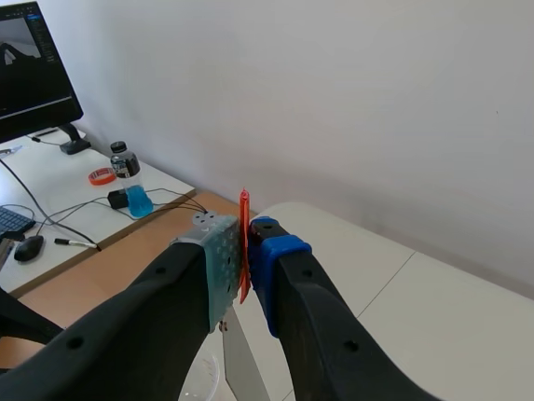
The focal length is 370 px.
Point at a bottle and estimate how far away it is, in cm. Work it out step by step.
Location: (124, 162)
Edge pixels: (116, 141), (144, 216)
Span in pixels = sqrt((144 - 116)^2 + (216 - 141)^2) = 80 px
Physical span ≈ 22.9 cm
Distance = focal length * physical span / span in pixels = 370 * 22.9 / 80 = 105.9 cm
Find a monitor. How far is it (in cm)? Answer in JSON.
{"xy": [25, 92], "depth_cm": 117.8}
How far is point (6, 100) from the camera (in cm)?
115.0
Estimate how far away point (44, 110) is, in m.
1.23
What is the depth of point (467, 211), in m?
0.62
